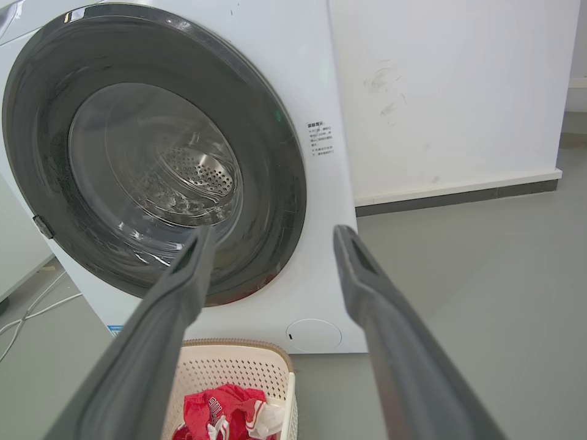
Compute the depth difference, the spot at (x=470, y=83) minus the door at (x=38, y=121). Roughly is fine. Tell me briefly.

My estimate is 0.48m.

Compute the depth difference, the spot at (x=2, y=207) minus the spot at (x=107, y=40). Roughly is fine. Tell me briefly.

My estimate is 0.73m.

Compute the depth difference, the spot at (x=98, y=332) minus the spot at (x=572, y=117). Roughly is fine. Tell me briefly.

My estimate is -0.48m.

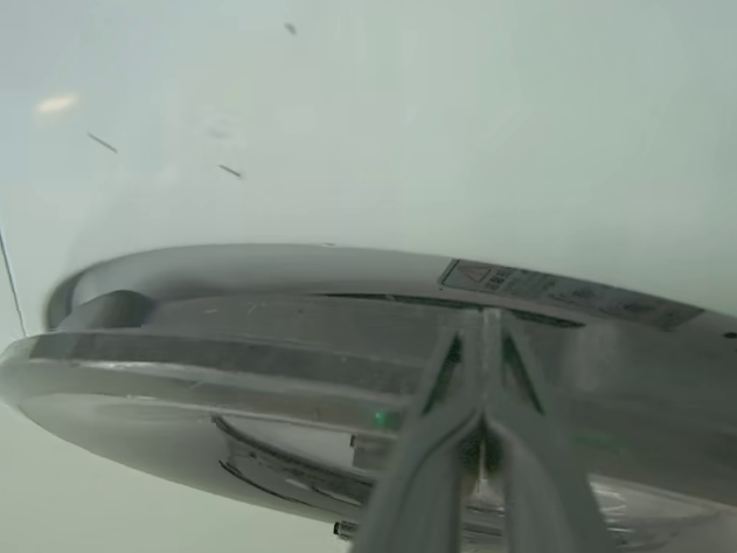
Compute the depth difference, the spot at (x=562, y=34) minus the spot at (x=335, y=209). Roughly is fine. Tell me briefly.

My estimate is -0.05m.

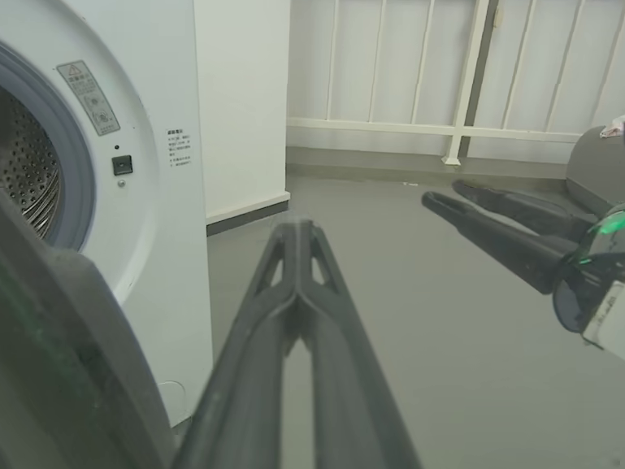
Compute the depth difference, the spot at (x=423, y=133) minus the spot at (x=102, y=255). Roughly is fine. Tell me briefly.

My estimate is 1.50m.

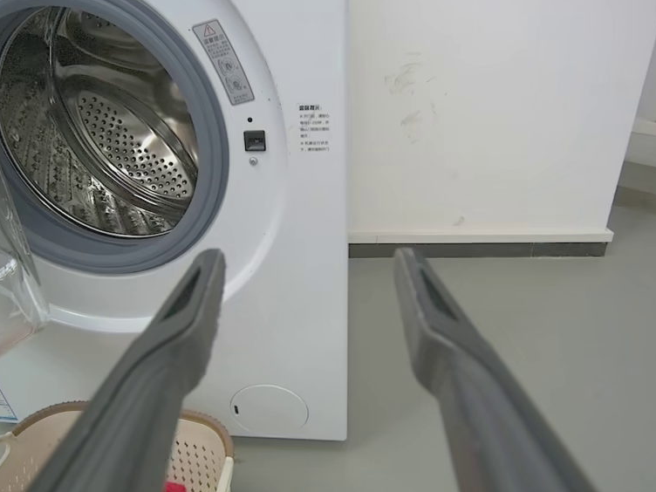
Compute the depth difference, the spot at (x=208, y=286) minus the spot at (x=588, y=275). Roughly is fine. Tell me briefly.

My estimate is -0.98m.

